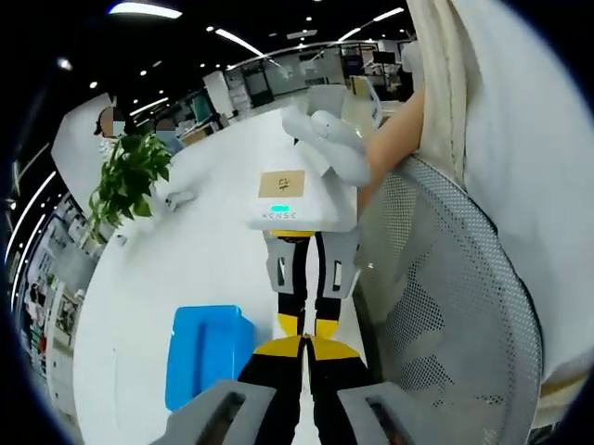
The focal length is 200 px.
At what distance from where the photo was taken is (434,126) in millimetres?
149

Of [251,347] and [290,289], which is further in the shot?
[251,347]

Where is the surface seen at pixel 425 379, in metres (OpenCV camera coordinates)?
(0.144, 0.171, 0.164)

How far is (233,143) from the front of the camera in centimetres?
88.0

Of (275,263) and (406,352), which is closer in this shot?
(275,263)

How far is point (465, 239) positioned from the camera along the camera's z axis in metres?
0.139

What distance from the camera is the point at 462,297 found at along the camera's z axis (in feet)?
0.500

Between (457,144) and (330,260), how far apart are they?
16.6 cm

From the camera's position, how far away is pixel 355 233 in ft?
0.504

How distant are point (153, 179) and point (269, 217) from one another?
0.606 metres

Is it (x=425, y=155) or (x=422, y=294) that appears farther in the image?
(x=422, y=294)

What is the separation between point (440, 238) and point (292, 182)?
0.585 ft

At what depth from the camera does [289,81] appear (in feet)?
13.779

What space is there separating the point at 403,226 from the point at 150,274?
0.571 meters

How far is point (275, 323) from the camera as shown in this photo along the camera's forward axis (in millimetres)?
257

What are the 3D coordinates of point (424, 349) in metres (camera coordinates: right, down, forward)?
(0.146, 0.136, 0.188)

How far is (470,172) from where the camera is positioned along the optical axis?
0.122 meters

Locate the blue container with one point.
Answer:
(203,351)
